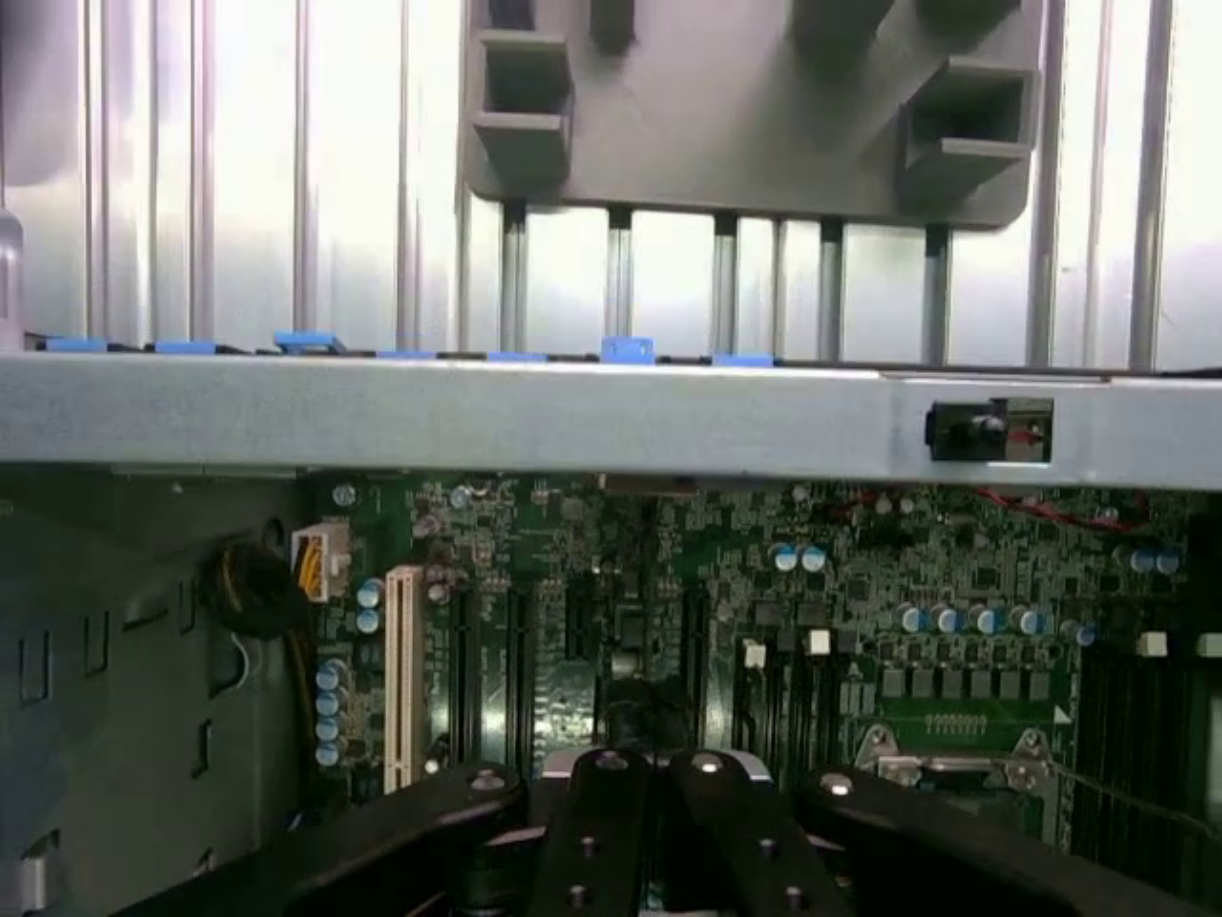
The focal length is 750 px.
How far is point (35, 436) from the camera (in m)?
0.115
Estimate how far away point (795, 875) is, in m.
0.078
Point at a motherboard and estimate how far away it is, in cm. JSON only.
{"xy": [898, 631], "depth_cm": 26.5}
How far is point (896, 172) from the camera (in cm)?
27.4
